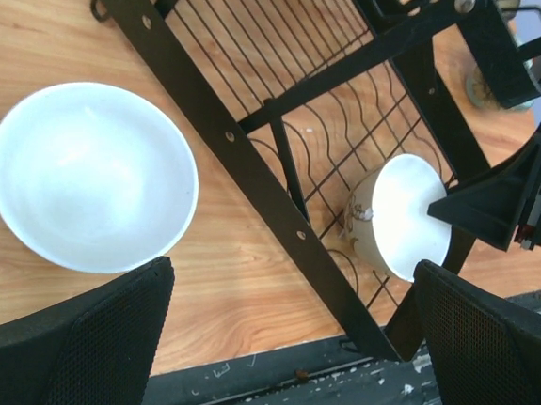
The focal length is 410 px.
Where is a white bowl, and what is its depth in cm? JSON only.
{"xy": [93, 169], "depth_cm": 28.0}
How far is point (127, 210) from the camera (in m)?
0.288
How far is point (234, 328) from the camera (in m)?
0.337
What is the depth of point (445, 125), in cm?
50.3
